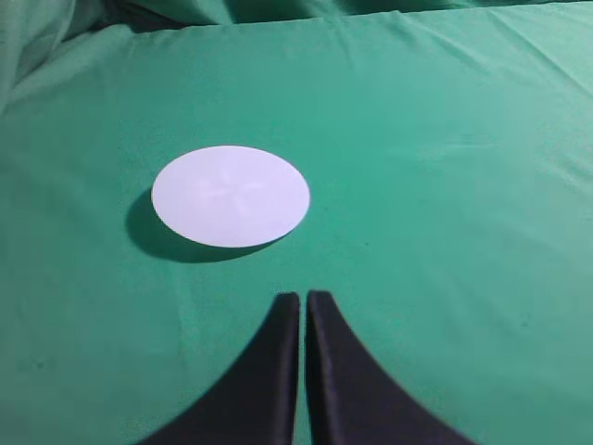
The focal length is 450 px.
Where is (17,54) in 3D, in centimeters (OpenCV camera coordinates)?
(-29.7, -16.2, 48.9)

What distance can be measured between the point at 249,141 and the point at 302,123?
0.057 metres

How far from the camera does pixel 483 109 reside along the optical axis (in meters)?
0.446

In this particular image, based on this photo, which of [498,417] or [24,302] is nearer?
[498,417]

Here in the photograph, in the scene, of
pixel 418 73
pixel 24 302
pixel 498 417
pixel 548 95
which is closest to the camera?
pixel 498 417

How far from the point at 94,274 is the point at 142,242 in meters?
0.038

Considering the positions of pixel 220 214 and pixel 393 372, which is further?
pixel 220 214

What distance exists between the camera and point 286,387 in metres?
0.075

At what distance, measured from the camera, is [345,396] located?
0.239 feet

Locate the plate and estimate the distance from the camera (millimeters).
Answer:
(230, 197), 345 millimeters

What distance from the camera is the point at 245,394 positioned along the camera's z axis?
2.86 inches

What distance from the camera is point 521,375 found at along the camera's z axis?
0.777 ft

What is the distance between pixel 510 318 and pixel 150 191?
0.889ft

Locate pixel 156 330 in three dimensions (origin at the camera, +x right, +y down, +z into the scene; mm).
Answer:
(-81, 71, 264)

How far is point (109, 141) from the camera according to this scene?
42.5cm

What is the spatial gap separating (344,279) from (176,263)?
0.365 feet

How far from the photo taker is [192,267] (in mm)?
301

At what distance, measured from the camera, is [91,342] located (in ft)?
0.851
